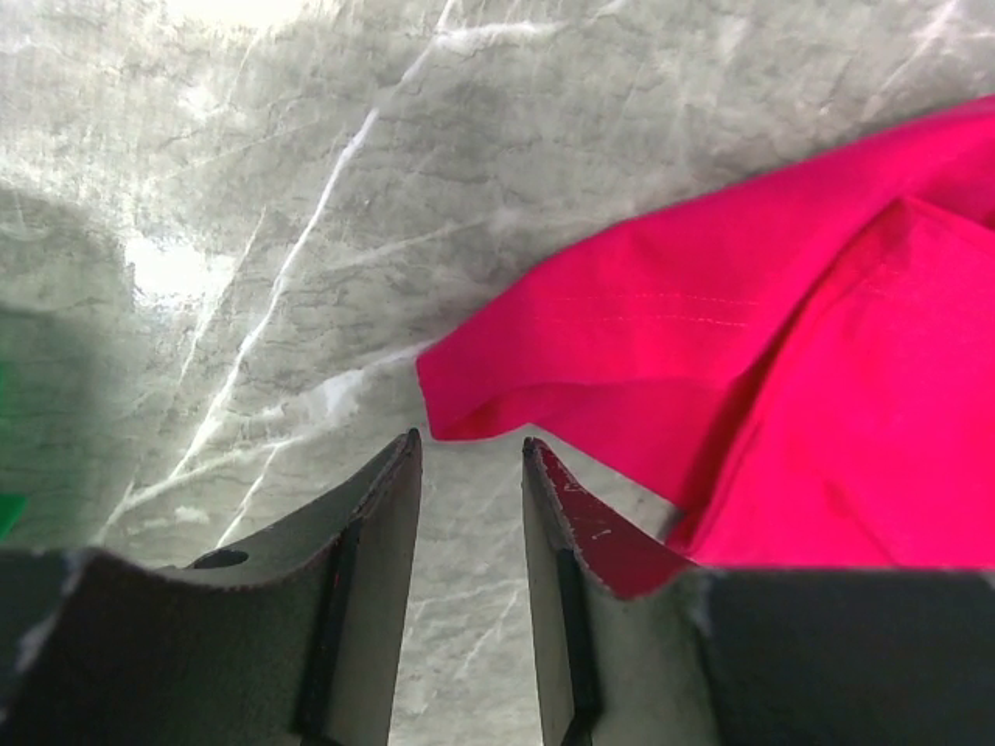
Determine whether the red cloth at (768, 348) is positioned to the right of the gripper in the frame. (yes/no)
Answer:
Yes.
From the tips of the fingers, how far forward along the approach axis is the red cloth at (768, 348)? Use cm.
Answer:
4.6 cm.
